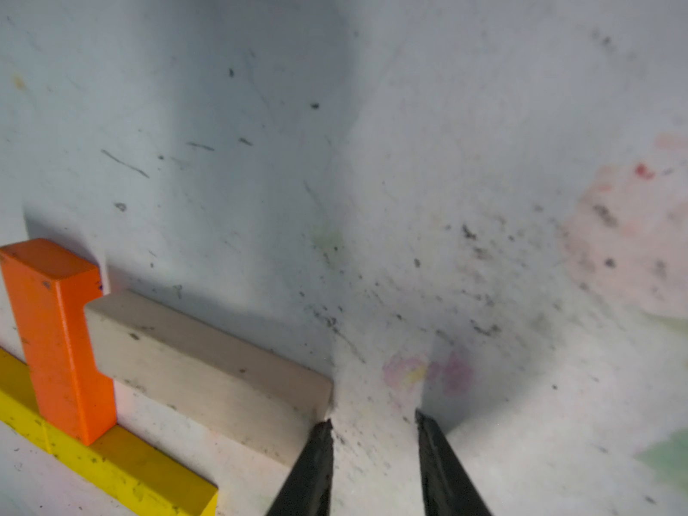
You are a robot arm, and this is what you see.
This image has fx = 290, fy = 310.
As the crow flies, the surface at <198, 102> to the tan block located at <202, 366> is 7 cm.
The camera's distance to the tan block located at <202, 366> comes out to 10 cm.
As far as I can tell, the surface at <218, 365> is 10 cm from the camera.
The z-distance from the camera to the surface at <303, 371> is 10 cm.
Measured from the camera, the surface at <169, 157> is 9 cm away.
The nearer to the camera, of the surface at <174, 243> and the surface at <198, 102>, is the surface at <198, 102>.
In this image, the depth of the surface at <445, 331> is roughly 8 cm.
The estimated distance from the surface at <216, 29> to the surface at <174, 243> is 6 cm.
